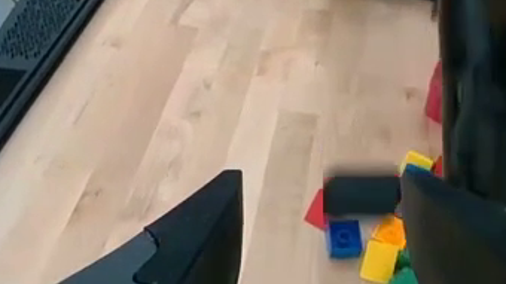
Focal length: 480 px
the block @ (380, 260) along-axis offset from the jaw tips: 29.8 cm
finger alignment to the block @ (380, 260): right by 8.7 cm and down by 23.8 cm
